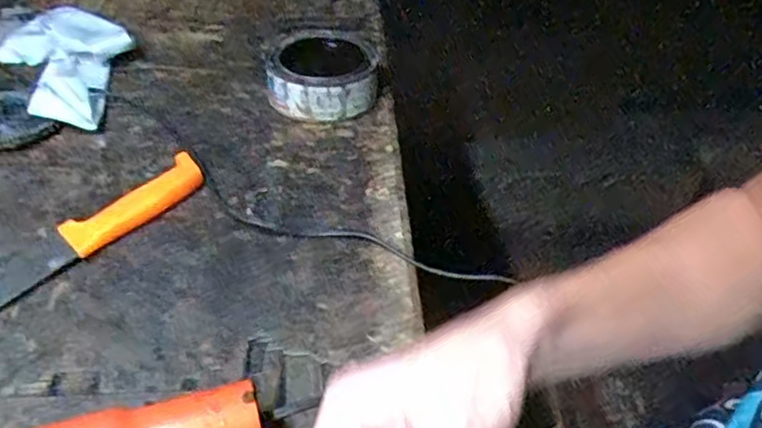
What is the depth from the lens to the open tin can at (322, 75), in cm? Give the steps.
Edges: (266, 75), (378, 75)
Actual size parallel to the image plane: about 10.8 cm
Apparent size = 378 - 266 = 112 px
Focal length: about 620 px
Distance = focal length * actual size / apparent size = 620 * 10.8 / 112 = 59.8 cm
